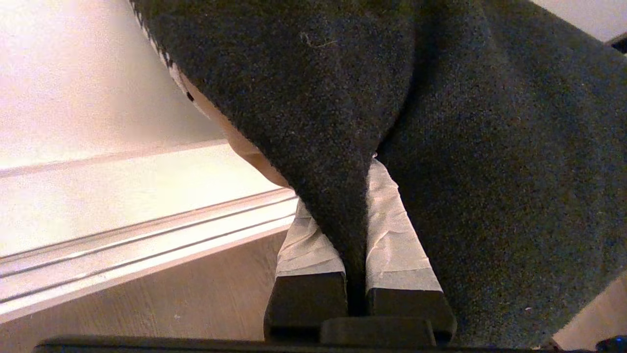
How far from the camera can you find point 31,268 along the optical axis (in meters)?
0.554

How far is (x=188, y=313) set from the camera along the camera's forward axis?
0.697 metres

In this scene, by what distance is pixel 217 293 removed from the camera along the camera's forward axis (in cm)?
74.0

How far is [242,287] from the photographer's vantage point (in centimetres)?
77.2

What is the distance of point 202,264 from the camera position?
2.441 feet

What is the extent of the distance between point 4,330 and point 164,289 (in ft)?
0.837

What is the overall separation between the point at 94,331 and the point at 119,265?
128 millimetres

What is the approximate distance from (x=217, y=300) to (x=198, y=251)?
0.124 metres

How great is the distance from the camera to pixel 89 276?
604mm

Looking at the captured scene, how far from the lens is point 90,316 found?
615 millimetres

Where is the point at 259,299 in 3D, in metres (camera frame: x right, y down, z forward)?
(-0.137, 0.293, 0.777)

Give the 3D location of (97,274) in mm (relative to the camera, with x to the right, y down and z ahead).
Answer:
(-427, 183, 611)

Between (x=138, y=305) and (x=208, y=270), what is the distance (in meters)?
0.157

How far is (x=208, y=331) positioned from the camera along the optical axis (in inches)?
27.65

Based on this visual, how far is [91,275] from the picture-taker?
23.83 inches

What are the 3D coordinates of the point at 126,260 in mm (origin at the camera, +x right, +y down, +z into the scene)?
(-387, 162, 641)
